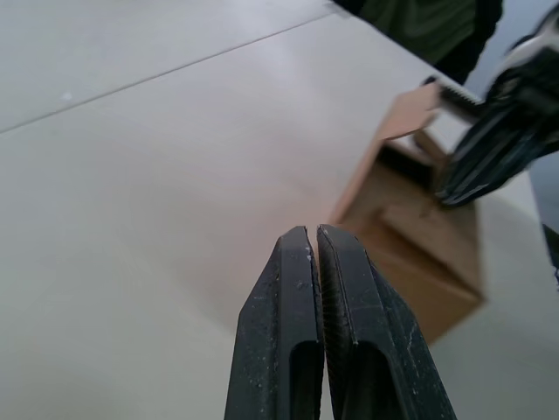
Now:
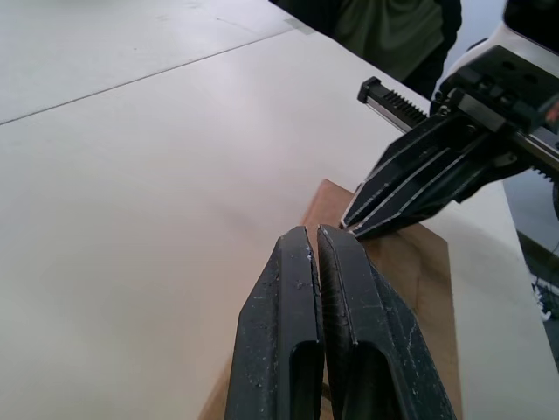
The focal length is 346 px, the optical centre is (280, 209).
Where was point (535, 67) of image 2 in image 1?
out of view
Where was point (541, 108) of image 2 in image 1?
out of view
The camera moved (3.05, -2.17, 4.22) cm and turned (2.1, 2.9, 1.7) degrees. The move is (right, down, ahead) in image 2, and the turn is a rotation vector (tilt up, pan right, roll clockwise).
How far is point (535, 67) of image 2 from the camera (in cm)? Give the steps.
Match in image 1: out of view, so can't triangulate
Depth by eye ≈ 13.7 cm
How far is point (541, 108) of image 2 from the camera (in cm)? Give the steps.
Match in image 1: out of view, so can't triangulate
Depth by eye ≈ 13.0 cm
